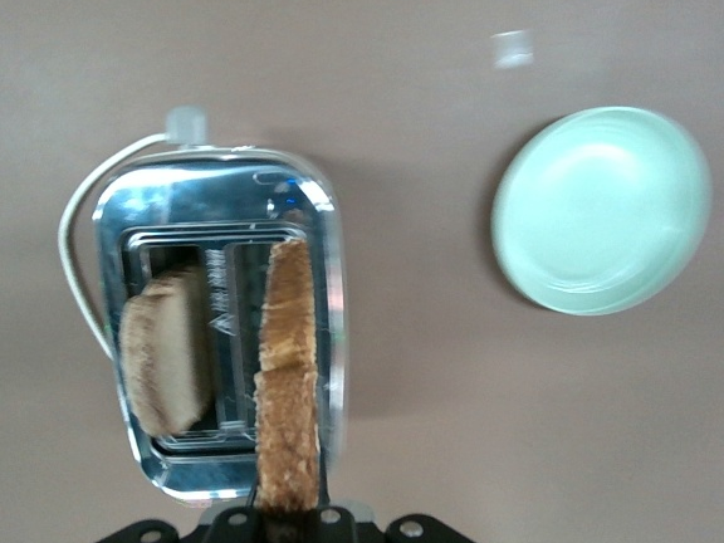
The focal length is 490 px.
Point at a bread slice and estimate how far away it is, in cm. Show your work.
Pixel: (164, 350)
Endpoints: (159, 277), (171, 434)
Apparent size = sqrt((171 - 159)**2 + (434 - 277)**2) = 157 px
Physical size ~ 9.8 cm
Depth = focal length * physical size / apparent size = 490 * 9.8 / 157 = 30.6 cm
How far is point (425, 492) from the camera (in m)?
0.58
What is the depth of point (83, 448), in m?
0.54
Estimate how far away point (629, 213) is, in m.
0.48
